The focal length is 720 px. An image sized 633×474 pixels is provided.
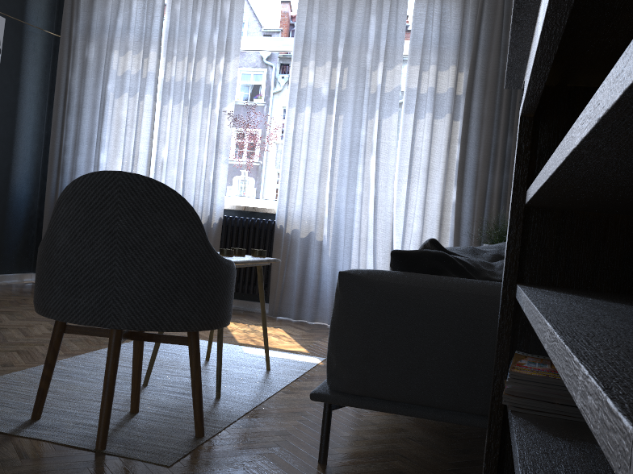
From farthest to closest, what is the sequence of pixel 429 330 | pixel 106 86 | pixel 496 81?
1. pixel 106 86
2. pixel 496 81
3. pixel 429 330

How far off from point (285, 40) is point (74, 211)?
417 cm

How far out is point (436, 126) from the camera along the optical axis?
5.21 m

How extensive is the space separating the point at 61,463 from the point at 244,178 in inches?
156

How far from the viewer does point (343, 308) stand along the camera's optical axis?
6.83 feet

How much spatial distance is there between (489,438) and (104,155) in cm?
478

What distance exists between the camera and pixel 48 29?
6118mm

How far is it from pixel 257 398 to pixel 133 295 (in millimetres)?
984

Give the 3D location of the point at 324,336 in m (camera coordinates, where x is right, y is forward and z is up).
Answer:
(0.06, 4.76, -0.66)

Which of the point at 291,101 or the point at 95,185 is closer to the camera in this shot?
the point at 95,185

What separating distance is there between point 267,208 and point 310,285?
2.38 feet

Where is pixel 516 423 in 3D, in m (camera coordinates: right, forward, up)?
(0.38, 1.37, -0.35)

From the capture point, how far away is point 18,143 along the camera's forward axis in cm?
588

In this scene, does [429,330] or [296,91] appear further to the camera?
[296,91]

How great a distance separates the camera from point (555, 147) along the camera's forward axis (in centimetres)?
186

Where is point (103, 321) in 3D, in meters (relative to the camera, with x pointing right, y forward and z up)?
(-0.62, 2.05, -0.24)

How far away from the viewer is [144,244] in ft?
6.69

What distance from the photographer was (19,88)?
5819 mm

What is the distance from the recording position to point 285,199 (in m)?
5.50

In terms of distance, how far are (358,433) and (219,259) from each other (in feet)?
2.71

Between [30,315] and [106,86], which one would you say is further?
[106,86]

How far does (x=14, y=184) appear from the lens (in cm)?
587

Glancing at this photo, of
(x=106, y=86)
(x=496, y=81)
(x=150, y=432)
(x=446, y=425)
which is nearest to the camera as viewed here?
(x=150, y=432)
